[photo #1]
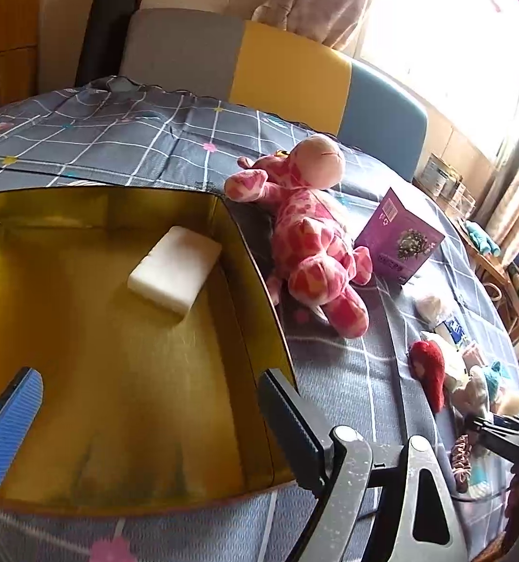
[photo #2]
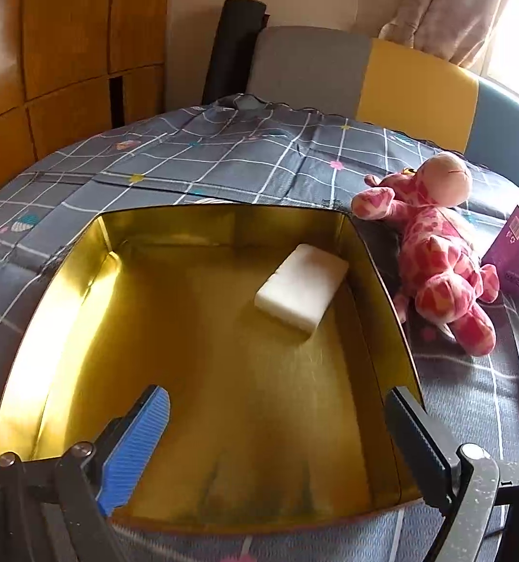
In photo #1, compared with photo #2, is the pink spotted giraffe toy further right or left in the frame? Left
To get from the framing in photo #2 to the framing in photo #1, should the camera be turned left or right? Right
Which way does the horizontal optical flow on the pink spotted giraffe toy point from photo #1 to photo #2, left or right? Right
